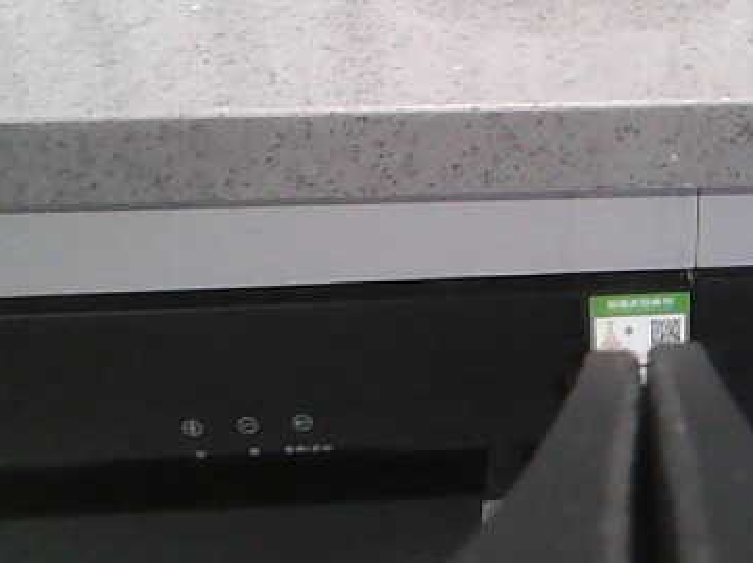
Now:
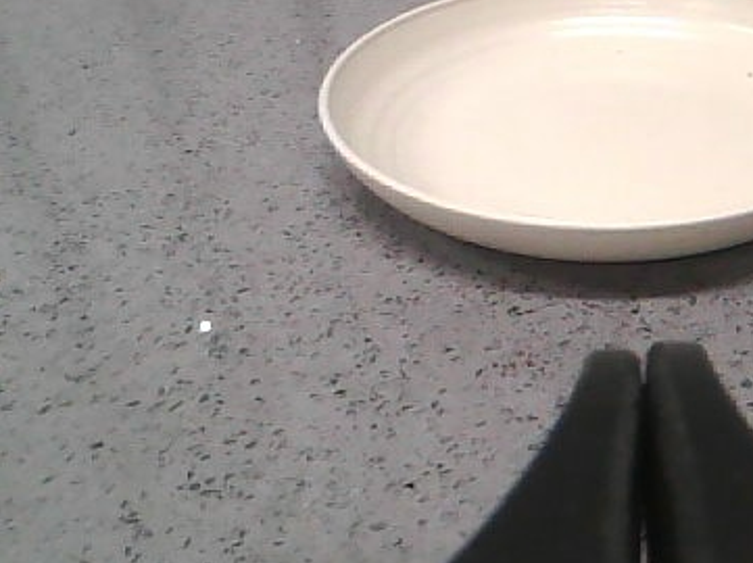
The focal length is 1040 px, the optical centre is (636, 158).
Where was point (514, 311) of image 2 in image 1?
out of view
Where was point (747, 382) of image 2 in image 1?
[638, 7]
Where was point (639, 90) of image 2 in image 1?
out of view
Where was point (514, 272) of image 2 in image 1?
out of view
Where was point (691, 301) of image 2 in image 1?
out of view
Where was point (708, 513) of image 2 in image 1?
on the gripper
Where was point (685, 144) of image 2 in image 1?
out of view
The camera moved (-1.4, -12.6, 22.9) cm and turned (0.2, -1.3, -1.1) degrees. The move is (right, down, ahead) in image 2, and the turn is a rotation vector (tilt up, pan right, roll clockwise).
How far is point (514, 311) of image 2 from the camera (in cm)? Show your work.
In image 1: out of view, so can't triangulate
Depth by eye: about 28.6 cm
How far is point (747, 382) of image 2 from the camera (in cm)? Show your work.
In image 1: (638, 7)
Lens distortion: small
Without the rotation = (638, 7) rotated by (-0.2, 1.3, 1.1) degrees = (664, 11)
Parallax in y = 11 - 382 = -371 px
Pixels from centre = 11 - 158 = -147 px
Depth = (focal length * move down - pixels from centre * move ahead) / parallax = (1040 * (-12.6) - (-147) * 22.9) / (-371) = (-13104 - (-3366.3)) / (-371) = -9737.7 / (-371) = 26.2 cm
